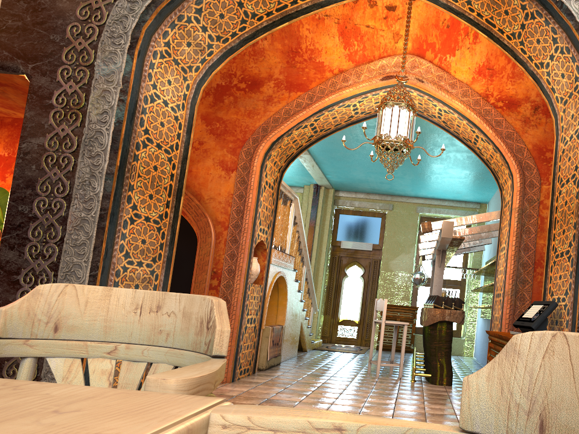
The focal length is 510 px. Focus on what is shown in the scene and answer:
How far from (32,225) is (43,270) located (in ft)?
1.14

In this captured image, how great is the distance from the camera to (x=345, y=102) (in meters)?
7.69

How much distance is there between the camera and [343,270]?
49.5 ft

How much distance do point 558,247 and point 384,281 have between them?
34.5 feet

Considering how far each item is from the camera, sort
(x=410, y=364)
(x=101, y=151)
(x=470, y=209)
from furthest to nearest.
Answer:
(x=470, y=209), (x=410, y=364), (x=101, y=151)

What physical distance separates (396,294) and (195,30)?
10770 millimetres

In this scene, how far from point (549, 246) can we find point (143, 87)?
12.4ft

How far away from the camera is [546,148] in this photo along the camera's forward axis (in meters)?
6.66

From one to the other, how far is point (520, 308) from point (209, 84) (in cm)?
540

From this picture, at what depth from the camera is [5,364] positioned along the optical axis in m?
4.28

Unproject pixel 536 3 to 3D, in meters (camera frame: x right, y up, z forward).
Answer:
(1.96, 1.76, 4.01)

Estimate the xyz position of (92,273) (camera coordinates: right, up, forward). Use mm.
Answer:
(-1404, -431, 4270)

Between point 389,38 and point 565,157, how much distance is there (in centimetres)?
367

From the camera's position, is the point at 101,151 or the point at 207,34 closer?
the point at 101,151

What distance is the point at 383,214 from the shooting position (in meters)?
15.0

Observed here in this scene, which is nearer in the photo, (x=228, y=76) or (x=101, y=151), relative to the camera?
(x=101, y=151)

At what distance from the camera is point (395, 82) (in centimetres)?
732

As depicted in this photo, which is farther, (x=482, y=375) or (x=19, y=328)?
(x=19, y=328)

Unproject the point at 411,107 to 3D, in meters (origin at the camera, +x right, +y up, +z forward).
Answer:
(1.43, 1.33, 6.16)

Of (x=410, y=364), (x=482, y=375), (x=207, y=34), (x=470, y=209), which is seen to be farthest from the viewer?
(x=470, y=209)

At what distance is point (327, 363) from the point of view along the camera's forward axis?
9.93 metres

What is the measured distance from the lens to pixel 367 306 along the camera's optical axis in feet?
48.1

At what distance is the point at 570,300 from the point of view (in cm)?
356
